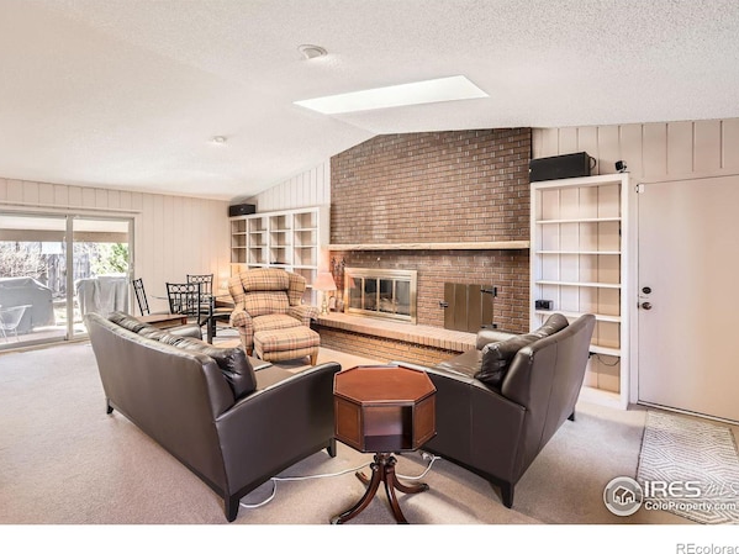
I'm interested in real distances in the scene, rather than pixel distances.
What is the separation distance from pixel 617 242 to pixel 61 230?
677 centimetres

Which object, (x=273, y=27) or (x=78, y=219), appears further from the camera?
(x=78, y=219)

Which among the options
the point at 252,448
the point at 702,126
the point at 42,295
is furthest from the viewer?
the point at 42,295

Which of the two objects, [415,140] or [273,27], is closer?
[273,27]

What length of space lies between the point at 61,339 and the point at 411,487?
5.72 m

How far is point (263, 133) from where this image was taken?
4679 mm

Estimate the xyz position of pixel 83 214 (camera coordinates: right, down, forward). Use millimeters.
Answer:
(-4083, -897, 5623)

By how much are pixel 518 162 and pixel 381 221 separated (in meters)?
1.87

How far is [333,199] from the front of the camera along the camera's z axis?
19.5 ft

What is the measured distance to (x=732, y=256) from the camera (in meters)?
3.14

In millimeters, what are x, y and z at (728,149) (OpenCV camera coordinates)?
(2721, -964, 3108)

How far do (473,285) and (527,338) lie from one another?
2.18 meters

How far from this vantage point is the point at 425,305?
193 inches

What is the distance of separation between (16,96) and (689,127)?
539 cm

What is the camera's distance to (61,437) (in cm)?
278

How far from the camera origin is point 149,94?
3411mm

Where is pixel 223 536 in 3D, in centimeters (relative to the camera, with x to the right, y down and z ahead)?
(-65, 115, 176)

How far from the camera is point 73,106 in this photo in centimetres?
343

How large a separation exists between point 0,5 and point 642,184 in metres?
4.66

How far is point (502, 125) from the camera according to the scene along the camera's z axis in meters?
3.97

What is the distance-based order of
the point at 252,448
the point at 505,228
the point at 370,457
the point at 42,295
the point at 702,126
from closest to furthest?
the point at 252,448 → the point at 370,457 → the point at 702,126 → the point at 505,228 → the point at 42,295

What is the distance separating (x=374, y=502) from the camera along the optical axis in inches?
81.1
